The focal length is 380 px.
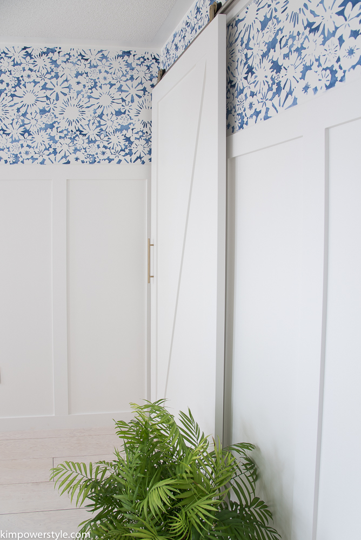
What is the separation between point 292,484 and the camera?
1.14 meters

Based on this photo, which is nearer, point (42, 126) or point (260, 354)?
point (260, 354)

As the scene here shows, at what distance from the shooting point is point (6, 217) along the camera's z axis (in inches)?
97.7

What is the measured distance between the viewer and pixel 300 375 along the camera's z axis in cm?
108

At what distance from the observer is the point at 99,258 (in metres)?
2.56

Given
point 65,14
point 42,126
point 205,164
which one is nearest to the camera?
point 205,164

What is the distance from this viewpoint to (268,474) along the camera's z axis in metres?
1.26

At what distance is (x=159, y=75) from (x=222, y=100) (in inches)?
43.7

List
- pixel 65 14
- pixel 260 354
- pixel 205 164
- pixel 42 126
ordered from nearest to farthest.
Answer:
pixel 260 354 → pixel 205 164 → pixel 65 14 → pixel 42 126

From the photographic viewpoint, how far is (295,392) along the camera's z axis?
44.5 inches

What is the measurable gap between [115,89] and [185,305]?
1.56 meters

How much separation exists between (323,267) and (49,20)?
2152 mm

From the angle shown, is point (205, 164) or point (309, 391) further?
point (205, 164)

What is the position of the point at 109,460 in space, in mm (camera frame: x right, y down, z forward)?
(-418, 1121, 2211)

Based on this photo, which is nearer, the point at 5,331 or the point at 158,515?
the point at 158,515

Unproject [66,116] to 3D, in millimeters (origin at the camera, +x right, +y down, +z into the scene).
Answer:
(-746, -1008, 2463)

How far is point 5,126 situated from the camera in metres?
2.43

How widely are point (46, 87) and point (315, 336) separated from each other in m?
2.33

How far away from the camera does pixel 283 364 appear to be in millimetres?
1186

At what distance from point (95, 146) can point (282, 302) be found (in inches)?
72.0

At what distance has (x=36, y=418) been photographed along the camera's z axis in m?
2.56

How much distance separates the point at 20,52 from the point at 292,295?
2.38 metres

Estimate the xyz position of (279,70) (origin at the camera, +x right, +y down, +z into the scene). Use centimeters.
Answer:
(31, -62, 117)
